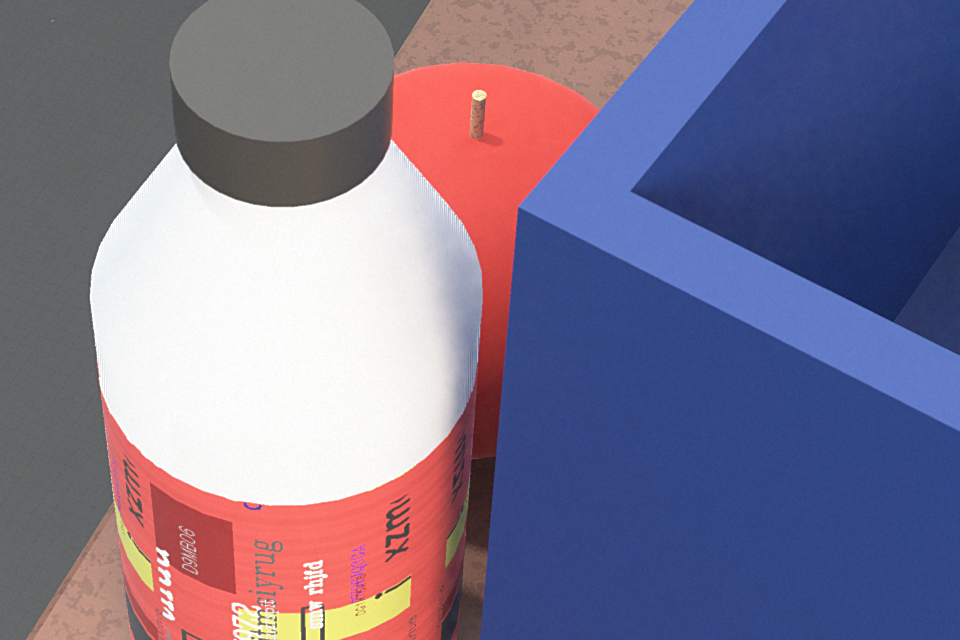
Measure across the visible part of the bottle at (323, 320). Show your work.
Real size ≈ 5.6 cm
Edge pixels: (93, 320), (480, 320)
Size in pixels = 480 - 93 = 387 px
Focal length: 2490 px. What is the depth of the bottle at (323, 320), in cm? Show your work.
Distance from the camera = focal length · real size / size in pixels = 2490 · 5.6 / 387 = 36.0 cm
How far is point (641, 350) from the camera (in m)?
0.305
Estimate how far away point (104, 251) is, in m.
0.368
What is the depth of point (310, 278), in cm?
34.3
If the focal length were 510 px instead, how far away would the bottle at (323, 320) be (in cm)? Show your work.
Distance from the camera = focal length · real size / size in pixels = 510 · 5.6 / 387 = 7.4 cm
